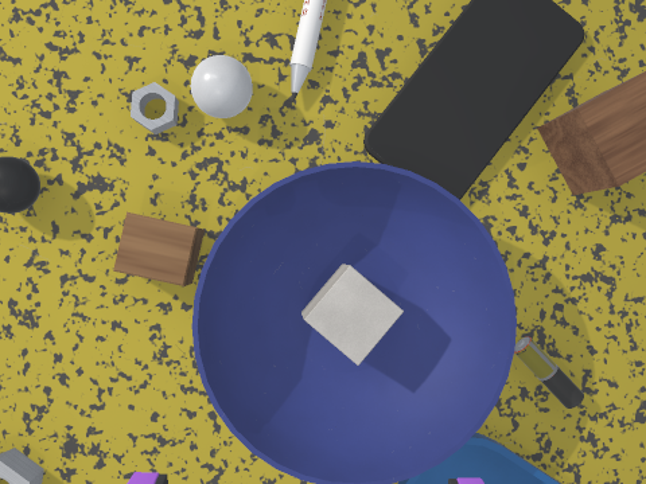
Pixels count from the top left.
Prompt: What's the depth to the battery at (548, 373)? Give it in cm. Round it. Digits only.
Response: 35

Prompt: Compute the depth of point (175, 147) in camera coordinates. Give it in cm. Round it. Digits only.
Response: 35

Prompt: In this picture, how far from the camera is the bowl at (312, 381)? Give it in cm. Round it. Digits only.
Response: 35

